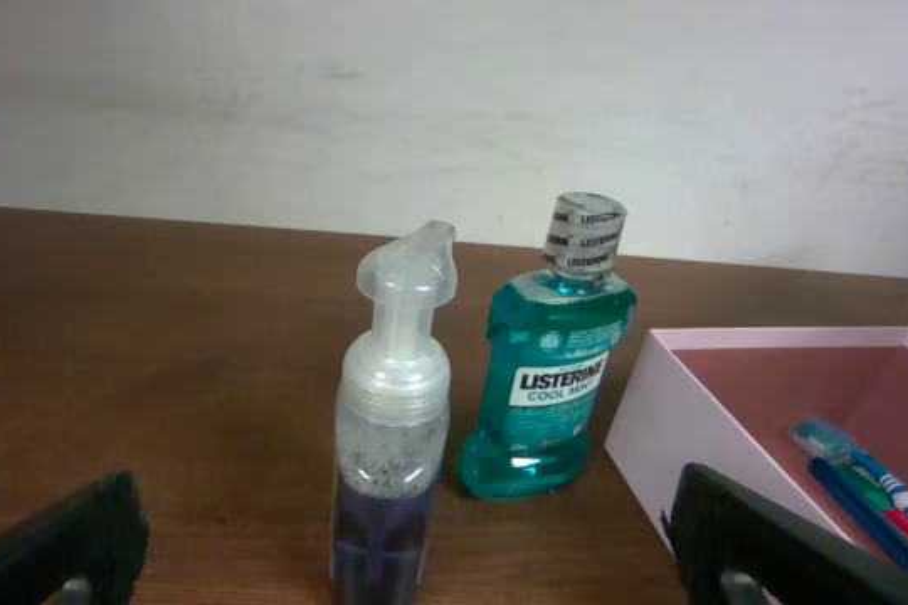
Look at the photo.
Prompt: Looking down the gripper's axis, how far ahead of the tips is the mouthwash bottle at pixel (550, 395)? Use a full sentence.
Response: The gripper's remaining advance to be level with the mouthwash bottle at pixel (550, 395) is 6.1 in.

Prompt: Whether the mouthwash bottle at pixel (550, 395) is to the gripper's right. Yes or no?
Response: yes

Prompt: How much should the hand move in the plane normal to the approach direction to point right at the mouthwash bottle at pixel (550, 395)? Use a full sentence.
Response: The alignment correction needed for the mouthwash bottle at pixel (550, 395) in the gripper's frame is 2.7 in to the right and 3.5 in down.

